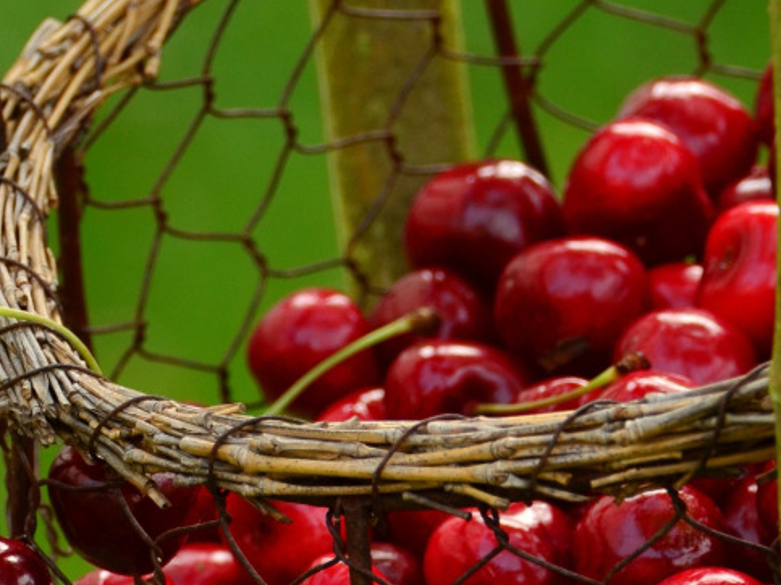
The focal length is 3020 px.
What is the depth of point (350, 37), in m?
0.592
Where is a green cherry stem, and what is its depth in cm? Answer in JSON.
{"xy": [350, 349], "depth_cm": 49.1}
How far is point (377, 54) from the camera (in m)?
0.592
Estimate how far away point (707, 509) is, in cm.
42.8
